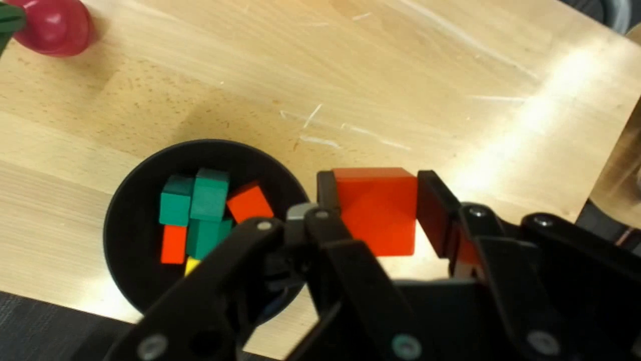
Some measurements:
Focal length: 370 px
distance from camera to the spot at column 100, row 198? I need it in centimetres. The distance between the lens and the spot at column 100, row 198 is 35.5cm.
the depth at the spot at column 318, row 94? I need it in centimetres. From the lens, the spot at column 318, row 94 is about 36.2cm away.
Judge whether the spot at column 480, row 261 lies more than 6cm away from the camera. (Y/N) Y
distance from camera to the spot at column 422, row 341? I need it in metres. The distance from the camera to the spot at column 422, row 341 is 0.069m.
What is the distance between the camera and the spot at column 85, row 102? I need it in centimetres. Along the camera's viewing axis, the spot at column 85, row 102 is 34.0cm out.
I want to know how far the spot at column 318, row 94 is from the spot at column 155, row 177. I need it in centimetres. A string stretched from the spot at column 318, row 94 to the spot at column 155, row 177 would measure 16.8cm.
